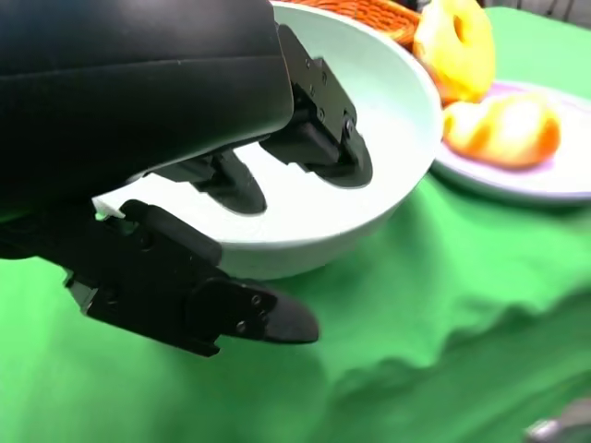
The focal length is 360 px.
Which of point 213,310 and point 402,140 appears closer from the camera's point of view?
point 213,310

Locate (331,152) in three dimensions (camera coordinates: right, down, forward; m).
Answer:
(0.010, -0.023, 0.118)

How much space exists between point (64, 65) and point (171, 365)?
0.596 feet

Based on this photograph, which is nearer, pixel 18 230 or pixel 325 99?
pixel 18 230

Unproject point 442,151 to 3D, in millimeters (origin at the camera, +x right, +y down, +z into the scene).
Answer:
(127, -64, 325)

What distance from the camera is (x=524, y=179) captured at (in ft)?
0.992

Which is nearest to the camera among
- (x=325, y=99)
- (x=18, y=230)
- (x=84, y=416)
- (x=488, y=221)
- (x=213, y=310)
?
(x=18, y=230)

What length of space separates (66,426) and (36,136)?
0.620 feet

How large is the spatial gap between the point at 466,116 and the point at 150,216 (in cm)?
31.1

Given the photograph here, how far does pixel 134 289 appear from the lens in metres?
0.069

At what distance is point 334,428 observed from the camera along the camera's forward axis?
0.174 m

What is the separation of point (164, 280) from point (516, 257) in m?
0.245

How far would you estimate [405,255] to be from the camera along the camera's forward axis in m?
0.244

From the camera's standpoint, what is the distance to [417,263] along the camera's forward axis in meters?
0.239

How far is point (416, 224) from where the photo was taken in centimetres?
26.5

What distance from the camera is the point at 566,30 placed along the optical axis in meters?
0.603

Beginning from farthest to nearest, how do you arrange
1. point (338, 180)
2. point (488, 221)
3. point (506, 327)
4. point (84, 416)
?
point (488, 221) → point (506, 327) → point (84, 416) → point (338, 180)

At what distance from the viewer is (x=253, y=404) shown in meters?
0.180

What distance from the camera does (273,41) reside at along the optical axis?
71 mm

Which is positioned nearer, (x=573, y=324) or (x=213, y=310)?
(x=213, y=310)

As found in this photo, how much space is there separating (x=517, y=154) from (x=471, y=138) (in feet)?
0.130

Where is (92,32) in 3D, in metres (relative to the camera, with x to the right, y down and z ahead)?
(-0.028, -0.025, 0.047)

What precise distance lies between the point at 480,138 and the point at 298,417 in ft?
0.860
